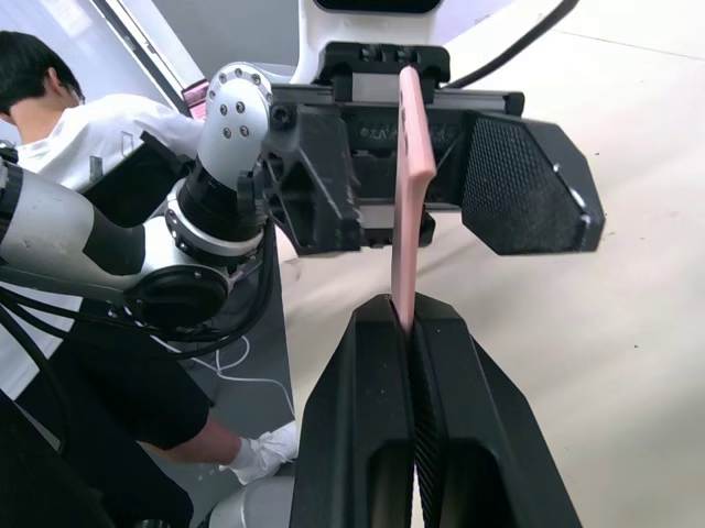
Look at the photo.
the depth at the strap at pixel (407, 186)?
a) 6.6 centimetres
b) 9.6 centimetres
a) 6.6 centimetres
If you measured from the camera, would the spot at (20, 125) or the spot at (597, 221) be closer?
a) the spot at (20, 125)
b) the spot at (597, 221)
b) the spot at (597, 221)
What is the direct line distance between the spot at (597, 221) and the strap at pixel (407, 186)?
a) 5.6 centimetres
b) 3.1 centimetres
b) 3.1 centimetres
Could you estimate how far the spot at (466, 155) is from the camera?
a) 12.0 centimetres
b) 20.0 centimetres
a) 12.0 centimetres
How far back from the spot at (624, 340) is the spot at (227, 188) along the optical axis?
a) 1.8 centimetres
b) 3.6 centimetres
b) 3.6 centimetres
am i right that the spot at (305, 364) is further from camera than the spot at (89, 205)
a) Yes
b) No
a) Yes
